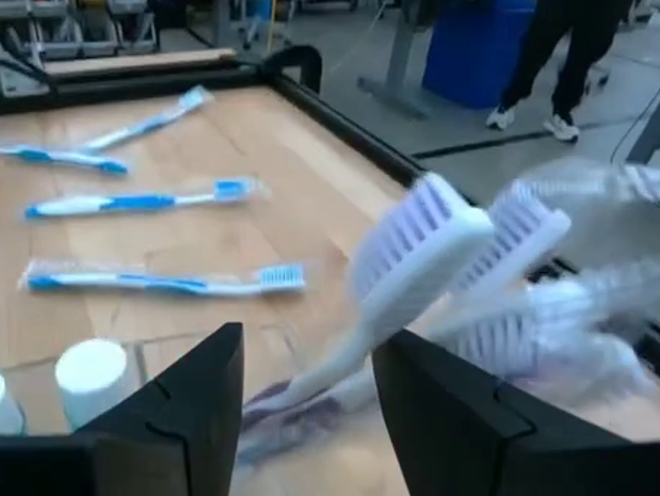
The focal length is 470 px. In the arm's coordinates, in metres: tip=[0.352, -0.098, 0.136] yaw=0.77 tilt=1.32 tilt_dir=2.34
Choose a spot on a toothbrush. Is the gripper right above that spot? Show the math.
Toothbrush: at (233, 191)
Where the gripper would land: below the image
Gap right in the image: about -0.035 m
Gap up in the image: about 0.294 m
Image right, in the arm's axes = (cos(yaw), sin(yaw)) = (cos(0.77), sin(0.77)) = (0.718, 0.696)
Image up, in the arm's axes = (-sin(yaw), cos(yaw)) = (-0.696, 0.718)
Move = gap right * image right + gap up * image up = -0.035 * (0.718, 0.696) + 0.294 * (-0.696, 0.718) = (-0.230, 0.187) m
Goal = tip + move = (0.352, -0.098) + (-0.230, 0.187) = (0.122, 0.089) m
Length of the move = sqrt((-0.230)^2 + 0.187^2) = 0.296 m
Lined up (within 0.02 m)? 0.296 >= 0.02, so no
